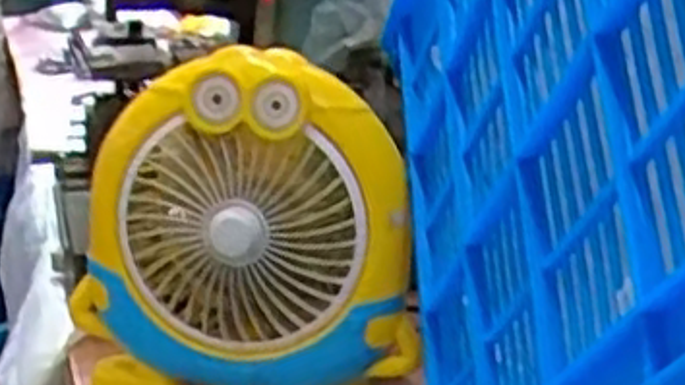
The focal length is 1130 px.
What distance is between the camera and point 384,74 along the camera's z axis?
1020 mm

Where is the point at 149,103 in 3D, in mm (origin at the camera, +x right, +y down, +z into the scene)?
(-142, -66, 833)

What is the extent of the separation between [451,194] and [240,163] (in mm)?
208

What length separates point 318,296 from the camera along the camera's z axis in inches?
34.20

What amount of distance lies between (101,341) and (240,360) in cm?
13.1

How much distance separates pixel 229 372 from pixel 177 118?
0.653 feet

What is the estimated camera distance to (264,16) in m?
1.08

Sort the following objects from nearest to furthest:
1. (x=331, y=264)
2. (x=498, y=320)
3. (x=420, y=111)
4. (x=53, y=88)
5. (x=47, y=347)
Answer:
(x=498, y=320)
(x=420, y=111)
(x=331, y=264)
(x=47, y=347)
(x=53, y=88)

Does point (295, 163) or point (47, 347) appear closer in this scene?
point (295, 163)

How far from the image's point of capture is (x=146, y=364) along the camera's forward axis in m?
0.90

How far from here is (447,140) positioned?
0.71 m

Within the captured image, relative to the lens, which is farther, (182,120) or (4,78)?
(4,78)

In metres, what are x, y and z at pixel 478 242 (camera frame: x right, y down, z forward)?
(0.076, 0.028, 0.630)

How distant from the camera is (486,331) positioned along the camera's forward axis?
617mm

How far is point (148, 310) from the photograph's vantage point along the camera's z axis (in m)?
0.87

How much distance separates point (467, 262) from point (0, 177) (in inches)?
66.29

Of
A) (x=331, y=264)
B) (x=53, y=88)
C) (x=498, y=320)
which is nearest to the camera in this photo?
(x=498, y=320)

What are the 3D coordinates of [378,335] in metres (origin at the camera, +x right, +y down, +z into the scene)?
(0.027, 0.108, 0.849)

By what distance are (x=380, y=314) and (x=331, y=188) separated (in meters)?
0.10

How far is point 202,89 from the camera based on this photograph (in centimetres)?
80.5

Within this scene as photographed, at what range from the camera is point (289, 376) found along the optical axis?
0.86m

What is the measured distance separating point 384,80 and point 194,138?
0.776ft

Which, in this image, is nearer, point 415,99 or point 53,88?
point 415,99
